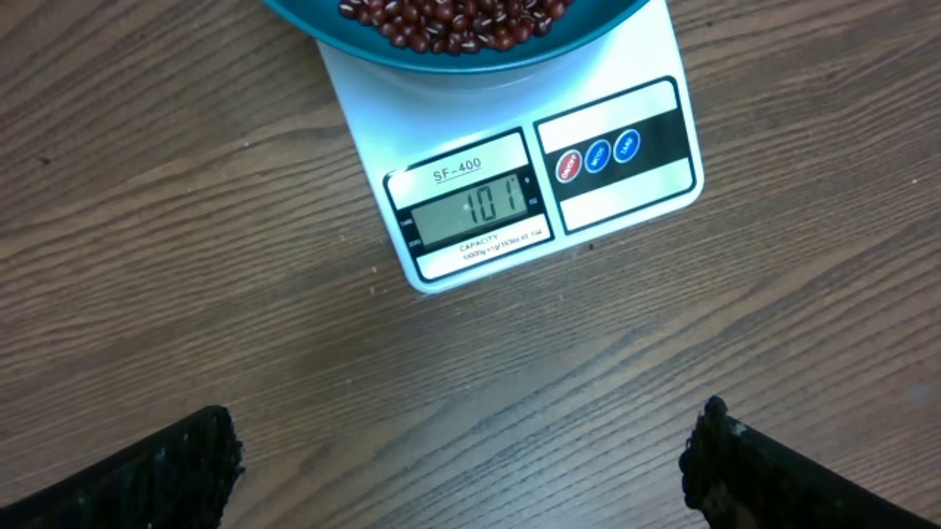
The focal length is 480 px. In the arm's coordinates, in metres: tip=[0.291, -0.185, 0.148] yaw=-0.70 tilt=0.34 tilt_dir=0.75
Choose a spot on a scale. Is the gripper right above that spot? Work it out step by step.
Scale: at (524, 159)
Spot straight below the gripper: (457, 294)
Gap right in the picture ≈ 0.029 m
Gap up in the picture ≈ 0.068 m
Picture right, in the arm's axes = (cos(yaw), sin(yaw)) = (cos(-0.70), sin(-0.70)) = (0.765, -0.644)
Picture up, in the arm's axes = (-sin(yaw), cos(yaw)) = (0.644, 0.765)
Move = gap right × picture right + gap up × picture up = 0.029 × (0.765, -0.644) + 0.068 × (0.644, 0.765) = (0.066, 0.033) m
New position = tip + move = (0.291, -0.185) + (0.066, 0.033) = (0.357, -0.152) m
Length of the move = √(0.066² + 0.033²) = 0.074 m
Lined up (within 0.02 m)? 0.074 ≥ 0.02, so no
